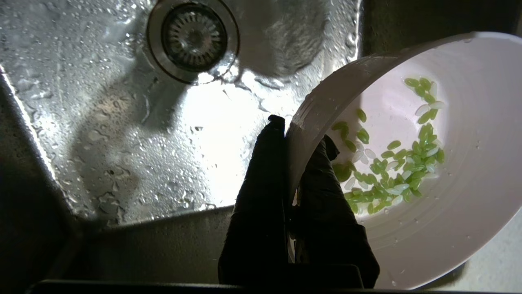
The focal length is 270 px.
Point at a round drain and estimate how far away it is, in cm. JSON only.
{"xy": [191, 27], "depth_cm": 35.8}
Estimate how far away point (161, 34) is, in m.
0.354
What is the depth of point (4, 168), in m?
0.334
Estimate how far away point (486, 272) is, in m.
0.336
